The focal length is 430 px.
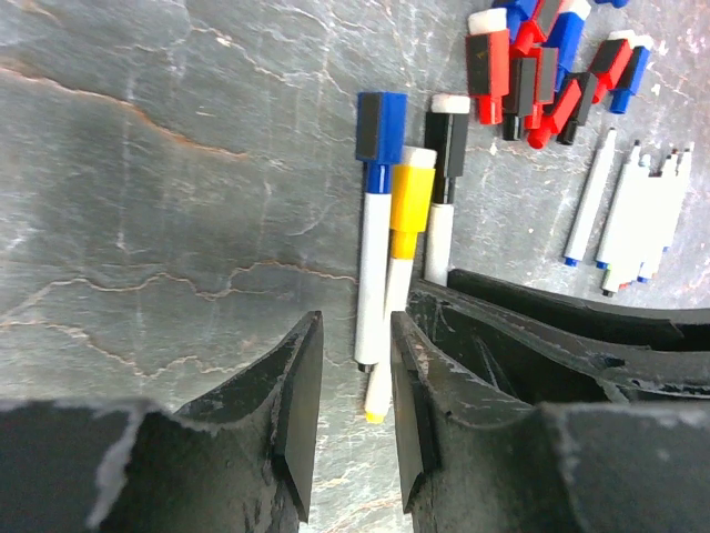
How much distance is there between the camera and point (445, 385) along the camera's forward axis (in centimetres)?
8.5

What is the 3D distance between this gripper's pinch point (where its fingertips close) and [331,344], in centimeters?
2.2

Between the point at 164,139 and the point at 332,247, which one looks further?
the point at 332,247

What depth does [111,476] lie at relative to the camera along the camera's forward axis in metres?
0.031

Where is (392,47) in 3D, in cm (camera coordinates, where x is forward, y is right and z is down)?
(14.8, 1.0, -7.5)

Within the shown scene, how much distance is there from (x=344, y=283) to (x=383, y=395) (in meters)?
0.053

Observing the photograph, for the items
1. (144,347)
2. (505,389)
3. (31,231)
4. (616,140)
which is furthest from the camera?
(616,140)

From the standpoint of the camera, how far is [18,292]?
0.330 feet

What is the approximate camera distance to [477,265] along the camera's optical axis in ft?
0.698

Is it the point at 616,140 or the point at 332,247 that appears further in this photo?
the point at 616,140

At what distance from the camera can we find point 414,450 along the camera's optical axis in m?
0.083

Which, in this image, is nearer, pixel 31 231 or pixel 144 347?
pixel 31 231

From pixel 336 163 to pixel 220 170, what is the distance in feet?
0.132

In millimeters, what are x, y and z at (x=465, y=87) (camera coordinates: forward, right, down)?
(175, 42, -72)

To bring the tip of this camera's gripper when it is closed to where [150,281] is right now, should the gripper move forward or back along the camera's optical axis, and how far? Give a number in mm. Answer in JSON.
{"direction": "back", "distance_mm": 30}

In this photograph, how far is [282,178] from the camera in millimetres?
135

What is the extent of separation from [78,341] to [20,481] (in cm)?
9.4

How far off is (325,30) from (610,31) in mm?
187

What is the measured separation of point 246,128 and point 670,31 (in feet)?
0.991

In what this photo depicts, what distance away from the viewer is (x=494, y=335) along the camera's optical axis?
148 millimetres

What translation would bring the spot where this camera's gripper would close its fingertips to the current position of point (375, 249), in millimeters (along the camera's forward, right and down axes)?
(7, 7, -25)

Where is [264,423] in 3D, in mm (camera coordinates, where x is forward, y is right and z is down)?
(61, -14, 22)

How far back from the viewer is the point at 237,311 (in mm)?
138

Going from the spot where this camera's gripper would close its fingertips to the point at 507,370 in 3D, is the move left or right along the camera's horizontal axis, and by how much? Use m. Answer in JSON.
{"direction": "right", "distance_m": 0.051}

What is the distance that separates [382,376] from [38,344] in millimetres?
117

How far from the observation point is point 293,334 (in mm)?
120

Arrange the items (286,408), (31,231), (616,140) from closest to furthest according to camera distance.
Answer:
(286,408), (31,231), (616,140)
